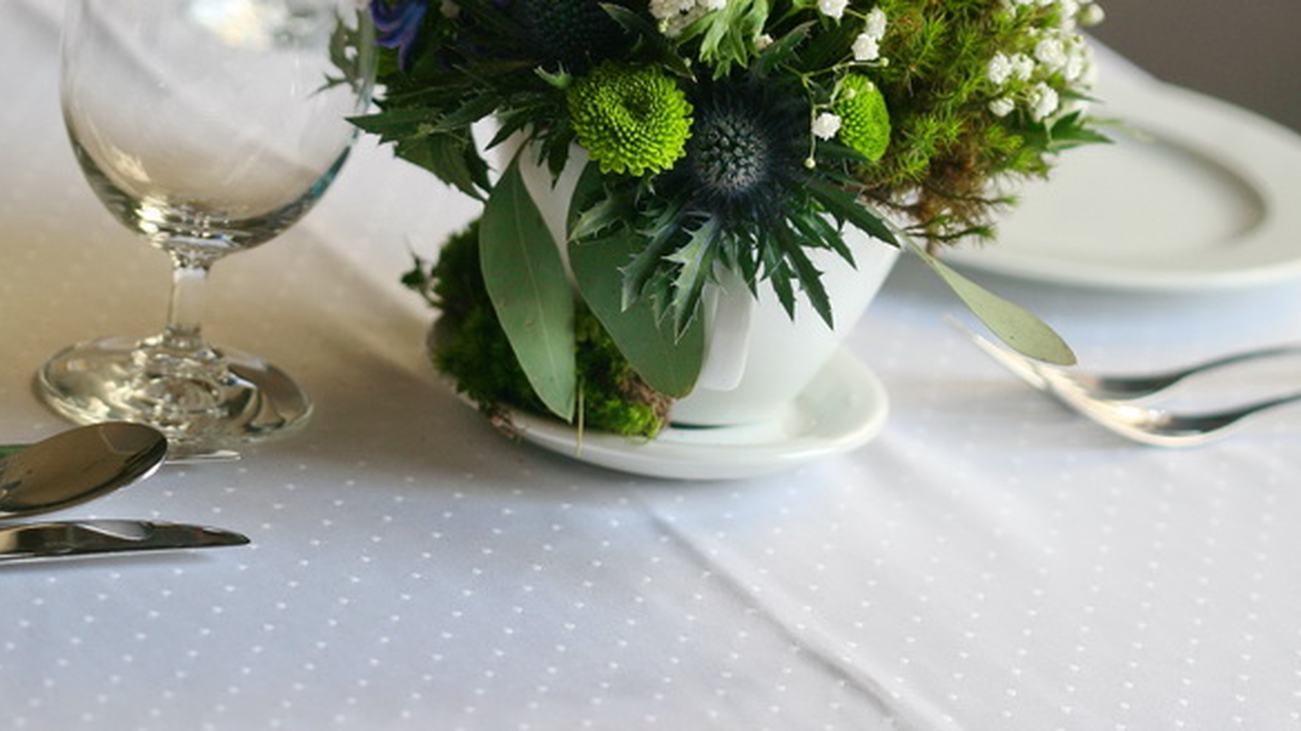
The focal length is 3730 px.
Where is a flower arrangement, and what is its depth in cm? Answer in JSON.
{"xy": [718, 25], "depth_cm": 95.6}
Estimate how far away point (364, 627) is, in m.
0.954
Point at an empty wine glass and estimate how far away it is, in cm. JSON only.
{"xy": [212, 85], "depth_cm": 97.5}
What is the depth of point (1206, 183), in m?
1.313
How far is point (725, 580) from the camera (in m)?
1.004
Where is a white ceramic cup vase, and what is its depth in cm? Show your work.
Pixel: (749, 319)
Endpoints: (500, 159), (832, 355)
Span in pixels = √((832 − 500)² + (355 − 159)²) = 386 px
Real span ≈ 10.7 cm
Depth = focal length × real span ÷ span in pixels = 3730 × 10.7 ÷ 386 = 103.4 cm
